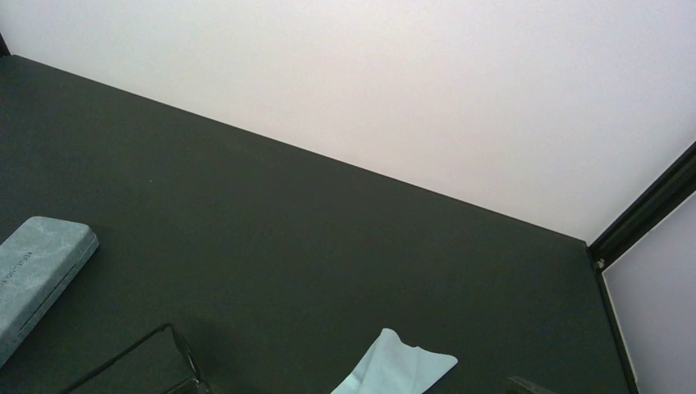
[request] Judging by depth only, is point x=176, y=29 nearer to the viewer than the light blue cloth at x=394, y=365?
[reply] No.
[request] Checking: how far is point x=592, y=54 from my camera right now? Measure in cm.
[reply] 42.5cm.
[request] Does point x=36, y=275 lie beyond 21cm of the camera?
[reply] Yes.
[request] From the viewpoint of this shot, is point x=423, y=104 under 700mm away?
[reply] Yes.
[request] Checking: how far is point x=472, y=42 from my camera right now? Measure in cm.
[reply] 45.3cm.
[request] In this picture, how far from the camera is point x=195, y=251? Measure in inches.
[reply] 16.9in.
